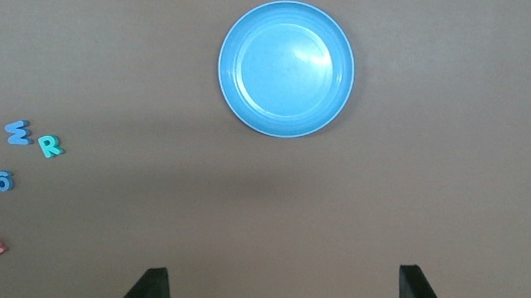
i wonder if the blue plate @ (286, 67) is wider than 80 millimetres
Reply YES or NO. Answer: YES.
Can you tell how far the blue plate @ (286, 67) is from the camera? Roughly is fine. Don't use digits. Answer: Five hundred eighty-four millimetres.
